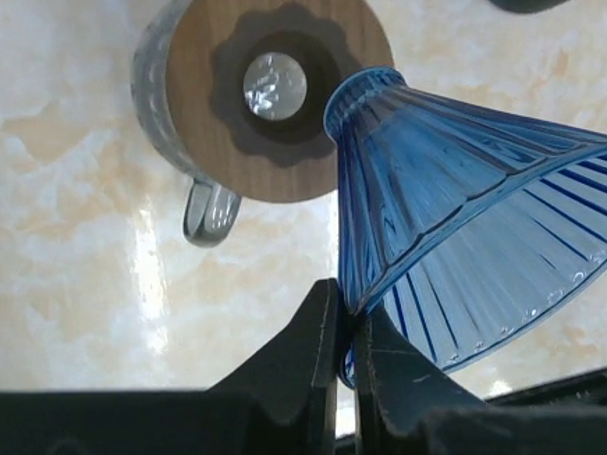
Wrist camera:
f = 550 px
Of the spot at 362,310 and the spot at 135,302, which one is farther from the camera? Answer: spot at 135,302
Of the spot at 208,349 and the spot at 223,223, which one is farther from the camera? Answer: spot at 208,349
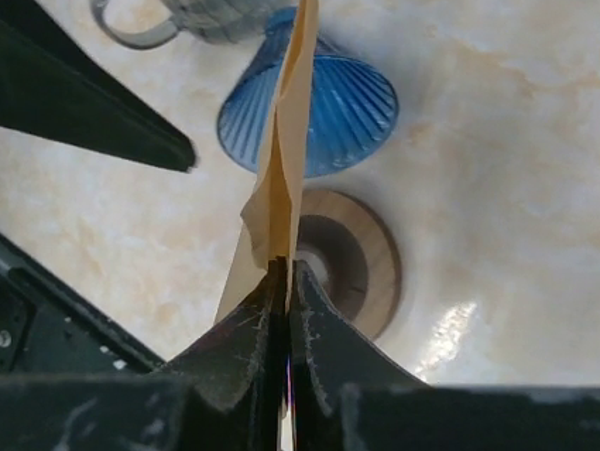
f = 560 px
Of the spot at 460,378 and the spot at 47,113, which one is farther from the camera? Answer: spot at 460,378
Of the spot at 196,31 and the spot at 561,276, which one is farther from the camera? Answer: spot at 196,31
